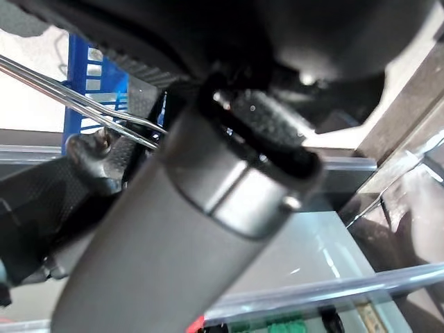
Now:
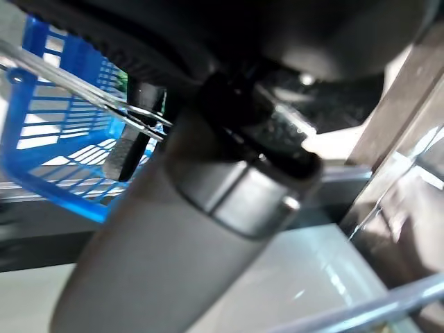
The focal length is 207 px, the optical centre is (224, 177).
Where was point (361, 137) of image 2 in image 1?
[373, 129]
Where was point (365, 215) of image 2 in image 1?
[367, 205]
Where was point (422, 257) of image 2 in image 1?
[416, 249]
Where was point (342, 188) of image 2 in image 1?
[346, 177]
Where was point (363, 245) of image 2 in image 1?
[361, 233]
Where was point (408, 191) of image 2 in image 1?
[412, 186]
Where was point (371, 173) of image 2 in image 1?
[376, 166]
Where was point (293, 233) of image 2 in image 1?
[295, 216]
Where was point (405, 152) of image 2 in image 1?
[413, 149]
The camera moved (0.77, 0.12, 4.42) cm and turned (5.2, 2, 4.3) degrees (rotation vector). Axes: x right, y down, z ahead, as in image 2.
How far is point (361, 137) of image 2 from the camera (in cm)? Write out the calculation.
In image 1: (373, 129)
Lens distortion: small
Corrected for the turn = (373, 129) rotated by (-5.2, -2, -4.3) degrees = (357, 139)
Parallax in x = 357 − 361 = -4 px, too small to triangulate
Depth ≈ 82.5 cm
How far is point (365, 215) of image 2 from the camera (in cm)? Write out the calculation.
In image 1: (367, 205)
Lens distortion: small
Corrected for the turn = (367, 205) rotated by (-5.2, -2, -4.3) degrees = (361, 213)
Parallax in x = 361 − 365 = -4 px, too small to triangulate
Depth ≈ 97.2 cm
